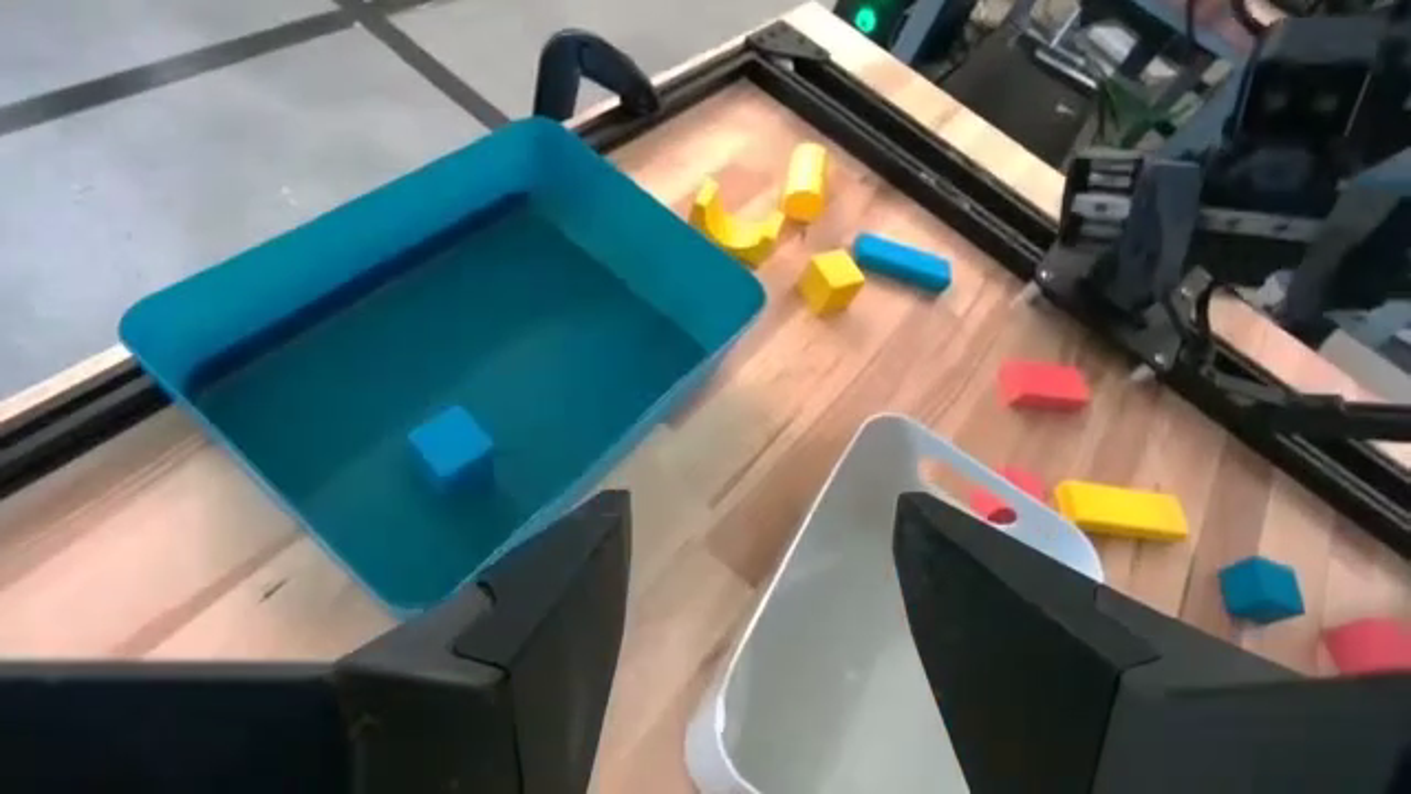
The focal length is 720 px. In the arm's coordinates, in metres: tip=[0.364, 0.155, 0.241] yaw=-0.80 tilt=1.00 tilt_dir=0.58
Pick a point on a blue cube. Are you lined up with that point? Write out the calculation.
Blue cube: at (453, 444)
Spot straight below the gripper: (576, 774)
Offset right in the picture ≈ -0.078 m
Offset up in the picture ≈ 0.133 m
Picture right, in the arm's axes = (cos(yaw), sin(yaw)) = (cos(-0.80), sin(-0.80)) = (0.697, -0.717)
Picture up, in the arm's axes = (-sin(yaw), cos(yaw)) = (0.717, 0.697)
Move = offset right × picture right + offset up × picture up = -0.078 × (0.697, -0.717) + 0.133 × (0.717, 0.697) = (0.041, 0.149) m
Goal = tip + move = (0.364, 0.155) + (0.041, 0.149) = (0.405, 0.304) m
Distance to move = √(0.041² + 0.149²) = 0.155 m
Lined up (within 0.02 m)? 0.155 ≥ 0.02, so no
